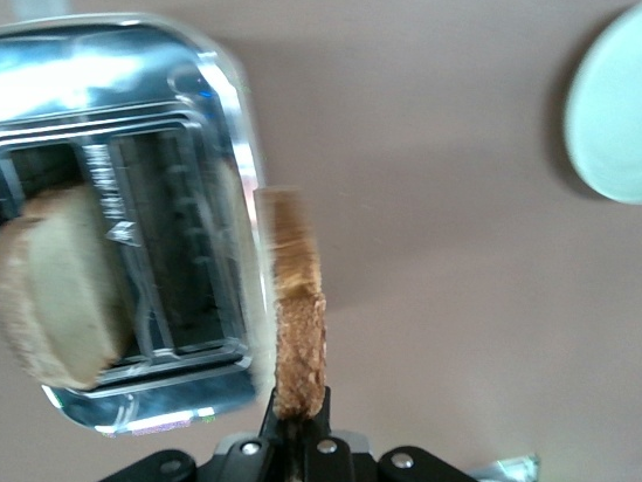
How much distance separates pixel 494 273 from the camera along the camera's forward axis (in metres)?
0.510

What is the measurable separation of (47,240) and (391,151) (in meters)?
0.309

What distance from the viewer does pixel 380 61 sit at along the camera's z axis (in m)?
0.409

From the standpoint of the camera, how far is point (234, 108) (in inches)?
9.27

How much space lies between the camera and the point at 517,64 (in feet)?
1.402

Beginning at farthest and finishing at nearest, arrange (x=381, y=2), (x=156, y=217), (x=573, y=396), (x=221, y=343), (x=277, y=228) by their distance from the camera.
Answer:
(x=573, y=396) → (x=381, y=2) → (x=221, y=343) → (x=156, y=217) → (x=277, y=228)

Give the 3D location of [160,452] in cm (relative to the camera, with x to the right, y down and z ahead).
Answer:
(-4.0, 5.2, 11.2)

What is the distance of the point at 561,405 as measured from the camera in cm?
60.3

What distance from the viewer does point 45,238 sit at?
0.737 feet

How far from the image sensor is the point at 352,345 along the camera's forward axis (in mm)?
518

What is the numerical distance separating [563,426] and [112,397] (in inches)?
23.50

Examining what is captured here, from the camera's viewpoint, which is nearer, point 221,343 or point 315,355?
point 315,355

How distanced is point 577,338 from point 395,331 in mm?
244

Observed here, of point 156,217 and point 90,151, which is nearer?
point 90,151

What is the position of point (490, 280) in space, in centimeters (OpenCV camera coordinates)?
(19.4, 4.5, 51.3)

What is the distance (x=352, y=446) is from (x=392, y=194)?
1.153 feet

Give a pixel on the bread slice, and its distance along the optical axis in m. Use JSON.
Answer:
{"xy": [296, 318], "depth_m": 0.137}

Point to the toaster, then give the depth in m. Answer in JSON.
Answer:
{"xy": [116, 212], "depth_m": 0.245}

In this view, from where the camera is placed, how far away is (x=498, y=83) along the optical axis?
0.431 metres
